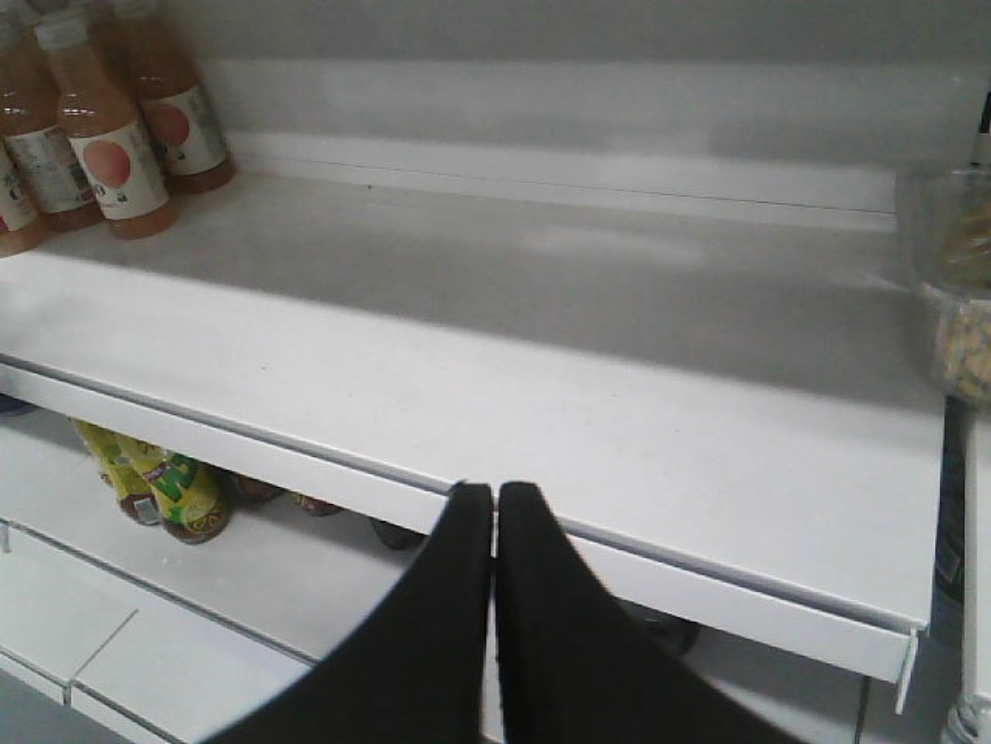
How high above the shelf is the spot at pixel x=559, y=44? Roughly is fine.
140 millimeters
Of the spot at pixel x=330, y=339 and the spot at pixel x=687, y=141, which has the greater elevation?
the spot at pixel x=687, y=141
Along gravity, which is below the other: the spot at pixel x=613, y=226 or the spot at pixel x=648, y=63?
the spot at pixel x=613, y=226
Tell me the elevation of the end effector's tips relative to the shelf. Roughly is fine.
208 millimeters
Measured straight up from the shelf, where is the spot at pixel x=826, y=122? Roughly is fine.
86 millimeters
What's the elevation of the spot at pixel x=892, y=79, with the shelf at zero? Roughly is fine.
118 millimeters
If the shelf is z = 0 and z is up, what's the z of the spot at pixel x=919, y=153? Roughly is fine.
67 millimeters
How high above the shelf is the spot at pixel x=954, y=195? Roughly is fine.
86 millimeters
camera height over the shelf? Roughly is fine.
301 millimeters
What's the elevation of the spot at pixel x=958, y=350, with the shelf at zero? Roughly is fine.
45 millimeters
